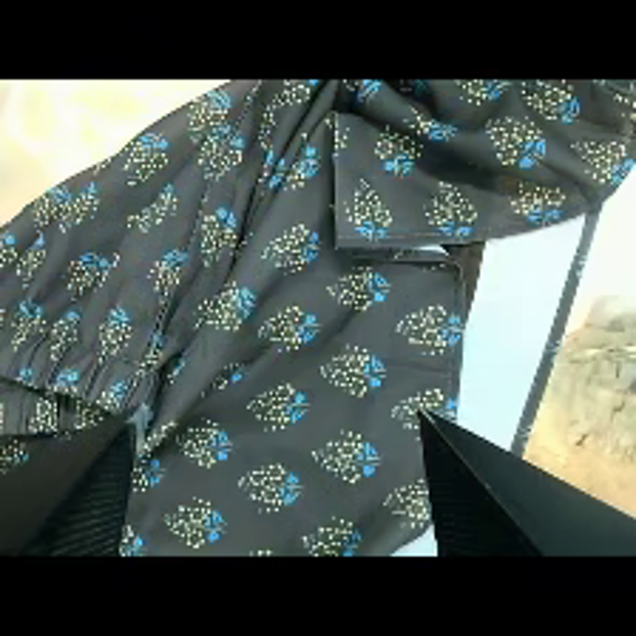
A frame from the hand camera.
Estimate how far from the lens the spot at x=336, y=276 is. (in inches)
16 in from the camera.
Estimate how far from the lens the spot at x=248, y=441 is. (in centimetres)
I'd estimate 41 cm.
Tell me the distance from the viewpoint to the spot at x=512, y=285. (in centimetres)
That's 40 cm.
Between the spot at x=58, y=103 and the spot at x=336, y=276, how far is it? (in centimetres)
26 cm or so.
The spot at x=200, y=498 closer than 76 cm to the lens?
Yes
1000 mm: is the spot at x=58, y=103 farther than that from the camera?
No
